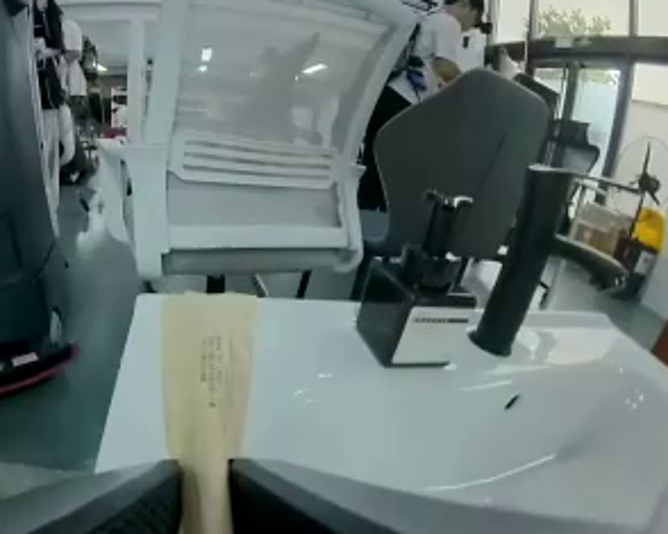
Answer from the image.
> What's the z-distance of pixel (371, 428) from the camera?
215 millimetres
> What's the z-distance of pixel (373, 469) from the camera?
185 millimetres
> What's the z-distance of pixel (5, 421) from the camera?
461 millimetres
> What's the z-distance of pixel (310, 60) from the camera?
549 millimetres
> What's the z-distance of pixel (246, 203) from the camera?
604 millimetres
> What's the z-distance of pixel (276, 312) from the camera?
308 millimetres
